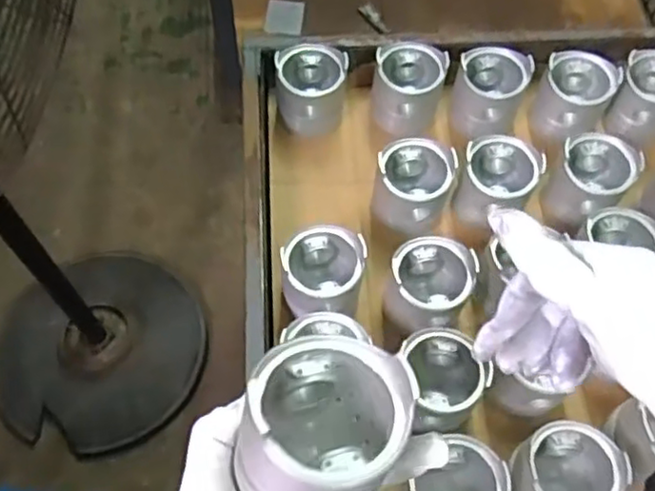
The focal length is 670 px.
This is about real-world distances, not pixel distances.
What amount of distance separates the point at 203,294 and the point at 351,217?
0.670 meters

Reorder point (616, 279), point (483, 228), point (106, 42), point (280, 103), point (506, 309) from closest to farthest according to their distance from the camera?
point (616, 279), point (506, 309), point (483, 228), point (280, 103), point (106, 42)

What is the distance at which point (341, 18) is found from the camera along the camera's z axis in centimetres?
154.7

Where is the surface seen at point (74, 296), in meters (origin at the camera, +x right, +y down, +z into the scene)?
(-0.437, 0.088, 1.153)

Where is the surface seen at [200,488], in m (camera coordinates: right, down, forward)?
(-0.070, 0.134, 0.367)

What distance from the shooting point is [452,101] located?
0.837 metres

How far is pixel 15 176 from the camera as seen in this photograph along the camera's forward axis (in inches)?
61.53

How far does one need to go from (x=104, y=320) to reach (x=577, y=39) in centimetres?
97.8

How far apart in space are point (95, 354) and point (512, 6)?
1210 mm

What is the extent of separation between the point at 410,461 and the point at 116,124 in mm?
1426

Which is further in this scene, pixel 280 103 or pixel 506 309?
pixel 280 103

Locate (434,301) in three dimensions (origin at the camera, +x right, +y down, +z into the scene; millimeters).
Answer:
(106, 55, 660)

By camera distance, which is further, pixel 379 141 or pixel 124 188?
pixel 124 188

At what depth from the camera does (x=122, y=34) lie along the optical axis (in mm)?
1793

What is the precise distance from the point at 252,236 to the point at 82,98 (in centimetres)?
115.4

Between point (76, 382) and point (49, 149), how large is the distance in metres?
0.617

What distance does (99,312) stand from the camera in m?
1.315

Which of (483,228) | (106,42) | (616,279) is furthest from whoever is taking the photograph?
(106,42)

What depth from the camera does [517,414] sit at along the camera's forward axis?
68.1cm

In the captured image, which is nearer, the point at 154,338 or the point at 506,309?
the point at 506,309

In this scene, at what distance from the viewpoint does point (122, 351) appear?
4.294ft

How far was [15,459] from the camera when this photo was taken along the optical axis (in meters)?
1.231

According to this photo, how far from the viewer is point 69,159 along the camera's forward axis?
62.83 inches
